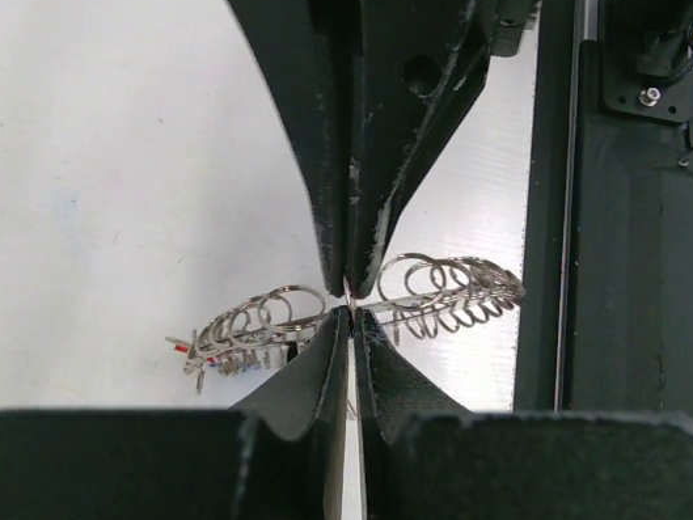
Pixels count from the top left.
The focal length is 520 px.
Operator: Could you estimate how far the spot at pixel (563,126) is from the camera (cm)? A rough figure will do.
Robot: 38 centimetres.
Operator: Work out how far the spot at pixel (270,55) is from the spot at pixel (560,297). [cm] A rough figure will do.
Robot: 30 centimetres.
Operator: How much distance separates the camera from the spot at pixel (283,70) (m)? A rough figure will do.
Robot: 0.10 metres.
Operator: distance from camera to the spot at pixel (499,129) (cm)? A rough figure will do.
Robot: 37 centimetres.
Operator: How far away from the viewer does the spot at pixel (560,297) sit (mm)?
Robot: 349 millimetres.
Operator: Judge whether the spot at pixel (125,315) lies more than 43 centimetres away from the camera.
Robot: No.
